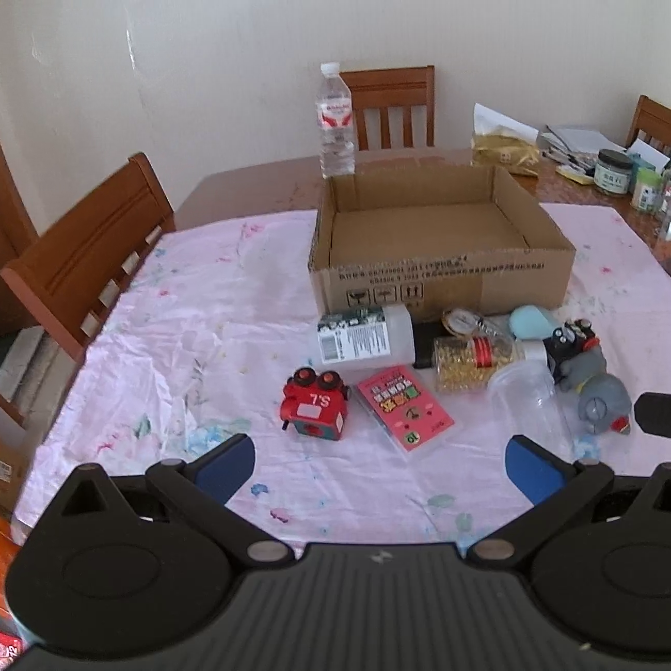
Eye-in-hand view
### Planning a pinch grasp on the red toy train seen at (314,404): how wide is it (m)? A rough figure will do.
0.05 m

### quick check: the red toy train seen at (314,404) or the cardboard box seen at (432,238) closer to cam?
The red toy train

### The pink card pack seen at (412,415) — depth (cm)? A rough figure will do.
29 cm

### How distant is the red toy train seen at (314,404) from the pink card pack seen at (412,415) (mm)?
75 mm

